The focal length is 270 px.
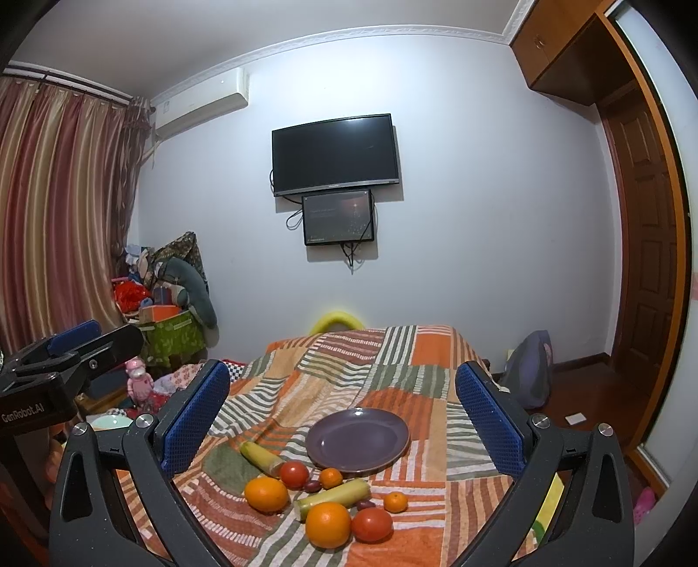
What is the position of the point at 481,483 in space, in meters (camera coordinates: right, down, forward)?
(0.215, 0.296, 0.292)

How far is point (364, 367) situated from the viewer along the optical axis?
29.08 inches

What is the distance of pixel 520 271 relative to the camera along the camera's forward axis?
1.379 meters

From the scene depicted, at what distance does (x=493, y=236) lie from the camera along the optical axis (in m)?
1.377

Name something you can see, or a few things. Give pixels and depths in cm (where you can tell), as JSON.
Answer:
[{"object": "door", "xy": [641, 244]}, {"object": "empty purple plate", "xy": [358, 439], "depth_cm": 45.5}, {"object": "bag", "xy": [530, 371], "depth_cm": 117.9}]

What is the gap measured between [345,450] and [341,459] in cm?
2.6

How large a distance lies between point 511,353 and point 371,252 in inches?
42.84

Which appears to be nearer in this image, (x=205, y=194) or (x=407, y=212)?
(x=407, y=212)

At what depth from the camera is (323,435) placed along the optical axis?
0.471 m

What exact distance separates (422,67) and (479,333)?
175.0 centimetres

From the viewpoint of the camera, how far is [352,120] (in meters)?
1.333

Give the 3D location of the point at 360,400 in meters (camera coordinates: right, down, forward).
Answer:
(0.046, 0.258, 0.590)

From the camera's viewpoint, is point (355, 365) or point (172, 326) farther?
point (172, 326)

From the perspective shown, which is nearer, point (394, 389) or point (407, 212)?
point (394, 389)

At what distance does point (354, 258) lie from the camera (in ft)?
5.043

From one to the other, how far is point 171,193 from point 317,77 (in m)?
1.348

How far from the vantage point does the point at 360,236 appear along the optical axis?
1431mm

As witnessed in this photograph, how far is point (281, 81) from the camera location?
141.0 cm
